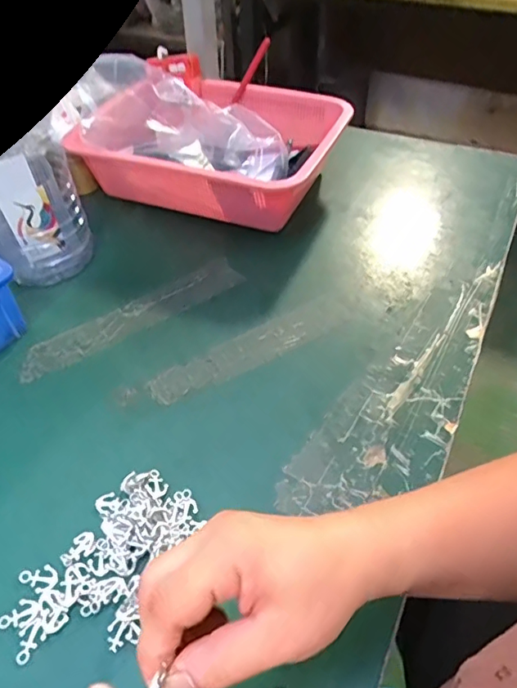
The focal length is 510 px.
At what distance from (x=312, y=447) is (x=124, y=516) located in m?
0.146

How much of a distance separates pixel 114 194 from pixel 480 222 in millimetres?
426

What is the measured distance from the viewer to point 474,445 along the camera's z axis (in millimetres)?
1335

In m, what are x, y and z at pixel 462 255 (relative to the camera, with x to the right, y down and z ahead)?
(0.215, -0.094, 0.539)

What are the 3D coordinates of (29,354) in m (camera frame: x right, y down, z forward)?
(-0.210, 0.009, 0.470)

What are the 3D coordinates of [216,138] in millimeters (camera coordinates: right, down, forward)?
(-53, -257, 638)

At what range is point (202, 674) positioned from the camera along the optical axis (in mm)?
217

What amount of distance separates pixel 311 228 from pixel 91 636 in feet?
1.456

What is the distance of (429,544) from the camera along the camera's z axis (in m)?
0.257

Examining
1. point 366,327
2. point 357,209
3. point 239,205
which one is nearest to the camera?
point 366,327

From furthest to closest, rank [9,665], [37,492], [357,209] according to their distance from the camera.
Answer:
[357,209], [37,492], [9,665]

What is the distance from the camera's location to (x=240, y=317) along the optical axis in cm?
49.1

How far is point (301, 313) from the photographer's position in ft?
1.618

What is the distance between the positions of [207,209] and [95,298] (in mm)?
161

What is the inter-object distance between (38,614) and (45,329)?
0.852 feet

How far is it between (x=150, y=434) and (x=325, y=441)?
5.47 inches

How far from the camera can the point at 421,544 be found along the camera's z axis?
256 mm

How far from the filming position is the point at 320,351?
45.6cm

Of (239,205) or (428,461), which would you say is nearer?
(428,461)

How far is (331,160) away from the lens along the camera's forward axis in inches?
25.90

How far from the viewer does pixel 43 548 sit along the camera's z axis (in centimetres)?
34.8

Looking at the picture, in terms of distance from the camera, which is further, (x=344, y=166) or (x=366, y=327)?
(x=344, y=166)

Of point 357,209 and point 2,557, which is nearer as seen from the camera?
point 2,557
